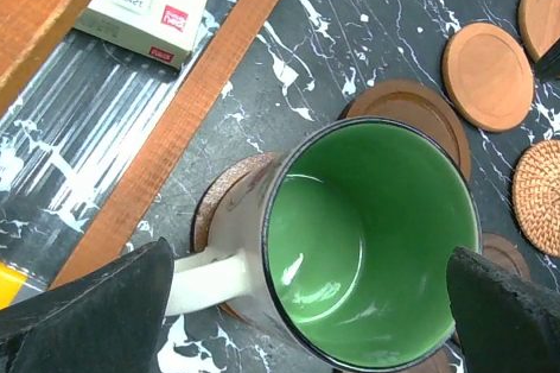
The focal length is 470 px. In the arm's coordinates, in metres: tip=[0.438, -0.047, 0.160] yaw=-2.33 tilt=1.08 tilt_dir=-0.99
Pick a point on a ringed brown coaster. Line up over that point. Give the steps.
Ringed brown coaster: pixel (554, 190)
Going straight down, the gripper lands at: (215, 264)
Offset right in the picture ≈ 0.278 m
Offset up in the picture ≈ 0.065 m
Picture right, in the arm's axes = (cos(yaw), sin(yaw)) = (cos(-2.33), sin(-2.33)) = (-0.688, -0.725)
Picture up, in the arm's axes = (-sin(yaw), cos(yaw)) = (0.725, -0.688)
Move = offset right × picture right + offset up × picture up = 0.278 × (-0.688, -0.725) + 0.065 × (0.725, -0.688) = (-0.144, -0.246) m
New position = tip + move = (0.438, -0.047) + (-0.144, -0.246) = (0.294, -0.293) m
Distance to move = √((-0.144)² + (-0.246)²) = 0.285 m
Lined up before moving (within 0.02 m)? 0.285 ≥ 0.02, so no
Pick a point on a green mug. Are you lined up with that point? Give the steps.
Green mug: pixel (333, 242)
Going straight down, the gripper lands at: (215, 264)
Offset right in the picture ≈ 0.065 m
Offset up in the picture ≈ 0.013 m
Picture right, in the arm's axes = (cos(yaw), sin(yaw)) = (cos(-2.33), sin(-2.33)) = (-0.688, -0.725)
Picture up, in the arm's axes = (-sin(yaw), cos(yaw)) = (0.725, -0.688)
Move = offset right × picture right + offset up × picture up = 0.065 × (-0.688, -0.725) + 0.013 × (0.725, -0.688) = (-0.035, -0.056) m
New position = tip + move = (0.438, -0.047) + (-0.035, -0.056) = (0.403, -0.103) m
Distance to move = √((-0.035)² + (-0.056)²) = 0.066 m
Lined up (within 0.02 m)? 0.066 ≥ 0.02, so no
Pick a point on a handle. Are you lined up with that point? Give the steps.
Handle: pixel (207, 279)
Going straight down, the gripper lands at: (215, 264)
Offset right in the picture ≈ -0.025 m
Offset up in the picture ≈ -0.007 m
Picture right, in the arm's axes = (cos(yaw), sin(yaw)) = (cos(-2.33), sin(-2.33)) = (-0.688, -0.725)
Picture up, in the arm's axes = (-sin(yaw), cos(yaw)) = (0.725, -0.688)
Move = offset right × picture right + offset up × picture up = -0.025 × (-0.688, -0.725) + (-0.007) × (0.725, -0.688) = (0.012, 0.023) m
New position = tip + move = (0.438, -0.047) + (0.012, 0.023) = (0.450, -0.024) m
Distance to move = √(0.012² + 0.023²) = 0.026 m
Lined up (within 0.02 m)? 0.026 ≥ 0.02, so no
